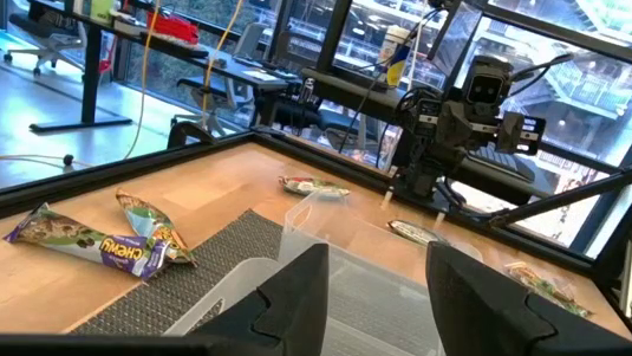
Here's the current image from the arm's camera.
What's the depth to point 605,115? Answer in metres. 3.033 metres.
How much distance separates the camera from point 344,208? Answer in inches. 25.1 inches.
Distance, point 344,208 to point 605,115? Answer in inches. 133.7 inches.
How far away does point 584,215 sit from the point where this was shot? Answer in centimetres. 302.8 centimetres.
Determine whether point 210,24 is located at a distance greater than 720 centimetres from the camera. No.
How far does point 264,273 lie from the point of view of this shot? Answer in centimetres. 28.0 centimetres.
